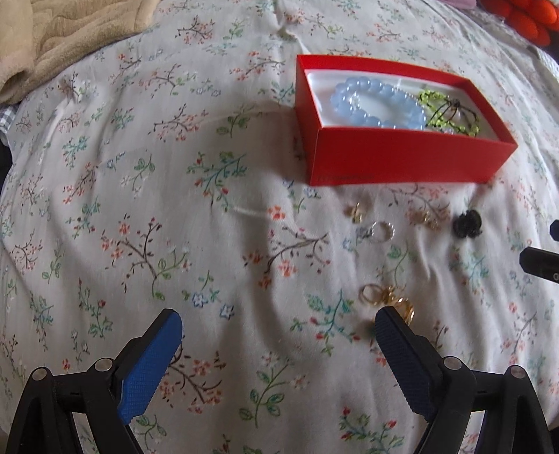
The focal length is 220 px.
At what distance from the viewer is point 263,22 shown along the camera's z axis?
0.840 feet

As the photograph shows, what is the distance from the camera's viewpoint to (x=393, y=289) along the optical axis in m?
0.16

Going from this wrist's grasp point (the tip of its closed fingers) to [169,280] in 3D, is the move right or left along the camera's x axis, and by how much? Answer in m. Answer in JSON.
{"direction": "left", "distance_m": 0.076}

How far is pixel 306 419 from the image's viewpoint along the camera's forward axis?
124mm

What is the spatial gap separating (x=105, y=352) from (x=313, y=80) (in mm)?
273

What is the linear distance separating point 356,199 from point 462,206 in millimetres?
105

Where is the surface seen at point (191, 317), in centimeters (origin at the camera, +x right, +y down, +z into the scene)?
(-5.8, 5.5, 15.1)

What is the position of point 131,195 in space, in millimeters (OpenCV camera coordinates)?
(-125, -32, 183)

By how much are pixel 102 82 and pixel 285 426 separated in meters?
0.45

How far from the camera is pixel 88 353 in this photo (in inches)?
5.43

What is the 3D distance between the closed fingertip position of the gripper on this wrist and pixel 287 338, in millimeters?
34

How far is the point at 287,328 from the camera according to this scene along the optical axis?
147 mm

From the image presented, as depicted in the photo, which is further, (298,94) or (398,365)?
(298,94)

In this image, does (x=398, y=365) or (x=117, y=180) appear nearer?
(x=398, y=365)

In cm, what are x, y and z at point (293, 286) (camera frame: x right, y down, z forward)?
(0.9, 3.4, 15.8)

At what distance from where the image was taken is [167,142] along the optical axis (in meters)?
0.20

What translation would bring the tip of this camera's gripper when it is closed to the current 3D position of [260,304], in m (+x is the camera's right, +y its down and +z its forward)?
(-0.011, 0.010, 0.023)

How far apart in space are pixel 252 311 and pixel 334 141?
4.66 inches

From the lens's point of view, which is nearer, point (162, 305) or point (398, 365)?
point (398, 365)

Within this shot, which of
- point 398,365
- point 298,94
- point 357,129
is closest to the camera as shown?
point 398,365

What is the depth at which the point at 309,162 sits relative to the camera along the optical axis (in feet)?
0.57

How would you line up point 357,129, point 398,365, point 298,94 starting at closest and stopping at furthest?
point 398,365 < point 357,129 < point 298,94

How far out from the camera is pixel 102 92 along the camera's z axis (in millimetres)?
243

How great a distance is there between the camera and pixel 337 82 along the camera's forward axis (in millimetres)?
178

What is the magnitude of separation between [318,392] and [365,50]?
14.32 inches

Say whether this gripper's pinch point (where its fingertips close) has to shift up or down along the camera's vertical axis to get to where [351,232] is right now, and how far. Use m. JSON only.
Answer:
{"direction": "up", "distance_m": 0.036}

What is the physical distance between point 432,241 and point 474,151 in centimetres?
8.4
